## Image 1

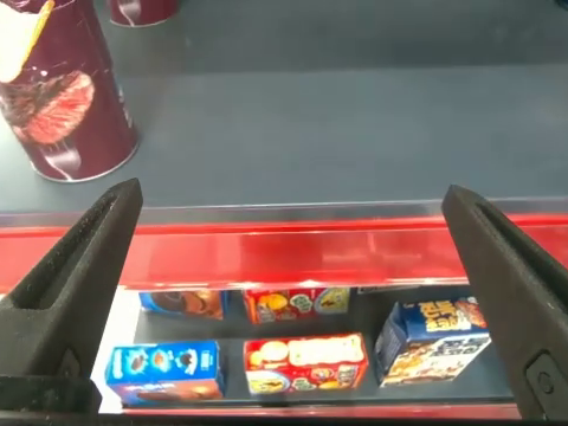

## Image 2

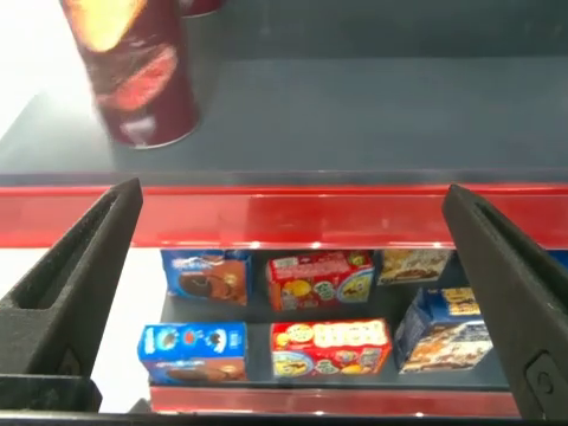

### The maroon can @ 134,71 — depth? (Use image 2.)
Estimated at 21.4 centimeters.

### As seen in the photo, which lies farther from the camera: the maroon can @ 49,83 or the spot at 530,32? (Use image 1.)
It would be the spot at 530,32.

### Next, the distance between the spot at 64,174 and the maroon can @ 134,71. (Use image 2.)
My estimate is 8.1 centimeters.

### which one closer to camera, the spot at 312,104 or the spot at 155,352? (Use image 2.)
The spot at 312,104, it seems.

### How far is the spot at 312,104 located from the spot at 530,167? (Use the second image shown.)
I get 14.5 centimeters.

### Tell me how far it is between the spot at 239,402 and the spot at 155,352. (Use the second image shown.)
14.6 centimeters or so.

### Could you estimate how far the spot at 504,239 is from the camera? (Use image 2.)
The depth is 10.4 centimeters.

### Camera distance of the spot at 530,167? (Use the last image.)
The spot at 530,167 sits about 24.0 centimeters away.

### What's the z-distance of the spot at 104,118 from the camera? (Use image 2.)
It's about 24.4 centimeters away.

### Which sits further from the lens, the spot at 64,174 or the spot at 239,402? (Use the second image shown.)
That's the spot at 239,402.

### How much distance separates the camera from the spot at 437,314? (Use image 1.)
44.7 centimeters.

